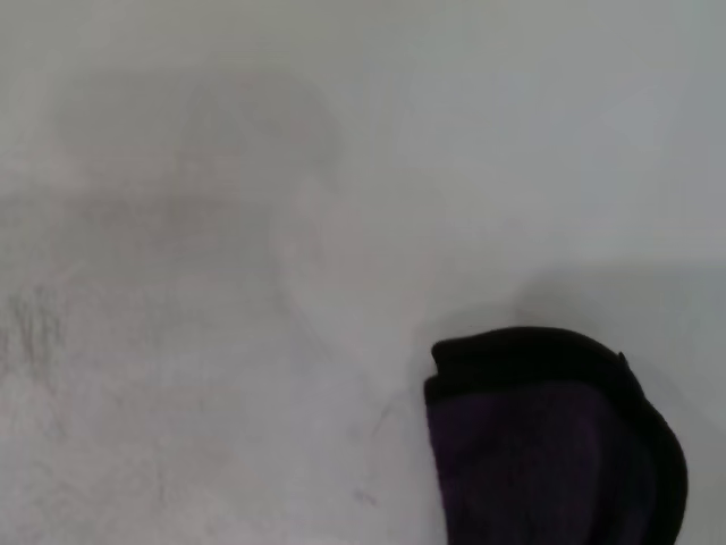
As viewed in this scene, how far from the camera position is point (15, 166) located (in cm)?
26.6

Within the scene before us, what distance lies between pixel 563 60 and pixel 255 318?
0.162 metres

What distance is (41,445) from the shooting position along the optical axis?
0.238m

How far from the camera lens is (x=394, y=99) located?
272 mm

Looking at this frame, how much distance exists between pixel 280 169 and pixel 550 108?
0.110 metres

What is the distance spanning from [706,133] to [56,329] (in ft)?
0.859

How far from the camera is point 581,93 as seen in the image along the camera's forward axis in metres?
0.279

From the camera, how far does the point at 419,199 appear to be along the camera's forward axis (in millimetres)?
264

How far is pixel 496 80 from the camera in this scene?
0.277 metres

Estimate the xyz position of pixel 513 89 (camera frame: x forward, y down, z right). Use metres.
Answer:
(0.277, -0.074, 0.057)

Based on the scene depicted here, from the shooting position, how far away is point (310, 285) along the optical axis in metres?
0.255

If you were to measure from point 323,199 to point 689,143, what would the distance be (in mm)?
148

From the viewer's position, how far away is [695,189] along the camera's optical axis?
27.4 centimetres

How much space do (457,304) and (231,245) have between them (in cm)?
8.7

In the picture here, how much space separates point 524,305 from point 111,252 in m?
0.155

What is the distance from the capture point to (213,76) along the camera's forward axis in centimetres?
27.2

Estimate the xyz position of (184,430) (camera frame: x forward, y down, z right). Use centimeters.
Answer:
(24.1, 5.5, -6.5)

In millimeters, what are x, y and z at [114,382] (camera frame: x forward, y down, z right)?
(244, 38, -91)
